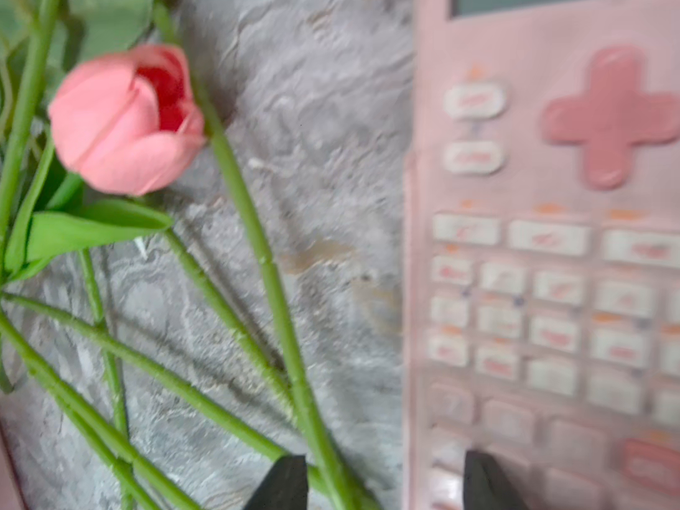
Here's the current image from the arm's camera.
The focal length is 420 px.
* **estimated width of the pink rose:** 4.2 cm.
